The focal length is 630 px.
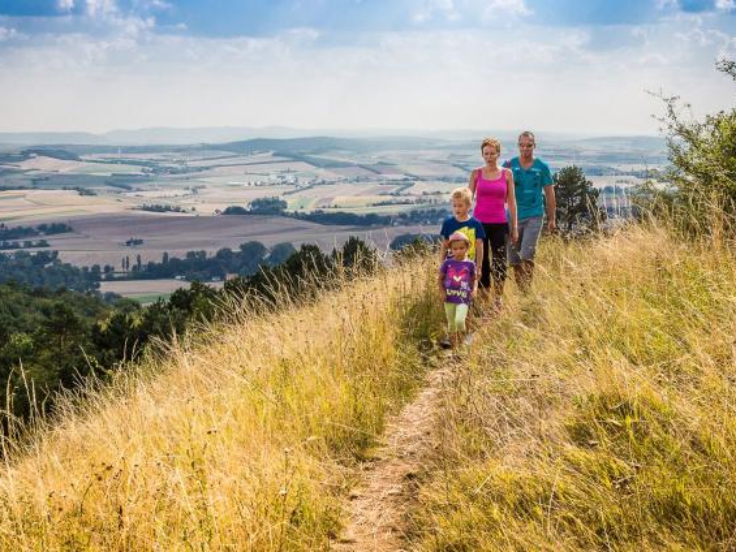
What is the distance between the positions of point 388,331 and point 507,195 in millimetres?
2176

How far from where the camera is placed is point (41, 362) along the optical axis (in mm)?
32487

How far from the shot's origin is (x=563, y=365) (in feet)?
13.9

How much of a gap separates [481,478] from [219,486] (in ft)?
4.40

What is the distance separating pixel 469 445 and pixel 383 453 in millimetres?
768

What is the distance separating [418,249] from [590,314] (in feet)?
20.0

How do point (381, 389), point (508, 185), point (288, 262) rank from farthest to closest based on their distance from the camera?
1. point (288, 262)
2. point (508, 185)
3. point (381, 389)

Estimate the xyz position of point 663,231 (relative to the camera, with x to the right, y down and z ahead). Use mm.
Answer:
(3110, -472, 6672)

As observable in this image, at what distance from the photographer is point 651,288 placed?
5.40 metres

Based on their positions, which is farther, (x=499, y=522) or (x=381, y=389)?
(x=381, y=389)

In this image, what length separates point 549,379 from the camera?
155 inches

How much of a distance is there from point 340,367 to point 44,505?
2654 mm

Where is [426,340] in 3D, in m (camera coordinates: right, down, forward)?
(0.61, 0.67, 6.61)

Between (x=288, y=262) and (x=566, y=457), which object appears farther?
(x=288, y=262)

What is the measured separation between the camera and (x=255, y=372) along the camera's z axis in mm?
5376

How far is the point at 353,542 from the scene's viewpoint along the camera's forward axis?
3320mm

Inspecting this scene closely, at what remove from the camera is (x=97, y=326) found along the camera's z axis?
3599cm

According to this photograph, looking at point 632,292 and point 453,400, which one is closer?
point 453,400

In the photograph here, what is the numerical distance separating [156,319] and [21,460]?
83.0 feet

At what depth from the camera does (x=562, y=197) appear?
55.3ft

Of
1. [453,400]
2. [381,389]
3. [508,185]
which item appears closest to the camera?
[453,400]

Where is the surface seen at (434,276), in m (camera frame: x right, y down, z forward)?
(0.84, 0.01, 8.05)

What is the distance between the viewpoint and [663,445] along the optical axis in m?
2.92
